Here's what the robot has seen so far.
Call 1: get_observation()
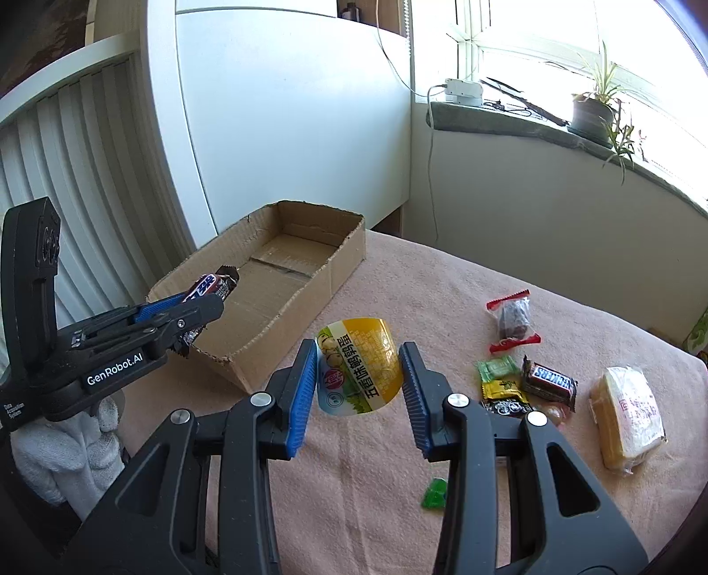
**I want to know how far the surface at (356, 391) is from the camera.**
~10.5 cm

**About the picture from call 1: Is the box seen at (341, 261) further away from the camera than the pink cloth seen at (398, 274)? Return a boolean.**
false

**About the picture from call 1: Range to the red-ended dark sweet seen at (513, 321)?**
~24.1 cm

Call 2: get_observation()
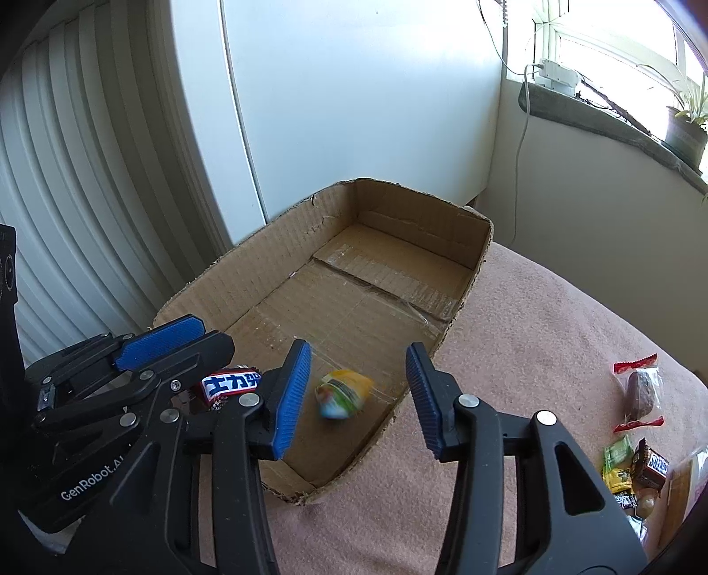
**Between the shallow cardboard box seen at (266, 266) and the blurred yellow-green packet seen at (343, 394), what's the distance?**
~13.8 cm

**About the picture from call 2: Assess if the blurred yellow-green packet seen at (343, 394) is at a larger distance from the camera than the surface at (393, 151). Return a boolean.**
false

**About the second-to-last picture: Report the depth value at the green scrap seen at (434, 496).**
~14.7 cm

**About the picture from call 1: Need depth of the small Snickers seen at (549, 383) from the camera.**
~19.2 cm

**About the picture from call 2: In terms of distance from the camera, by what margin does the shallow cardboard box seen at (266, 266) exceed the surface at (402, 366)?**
~4.5 cm

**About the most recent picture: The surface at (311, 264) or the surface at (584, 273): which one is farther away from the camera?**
the surface at (584, 273)

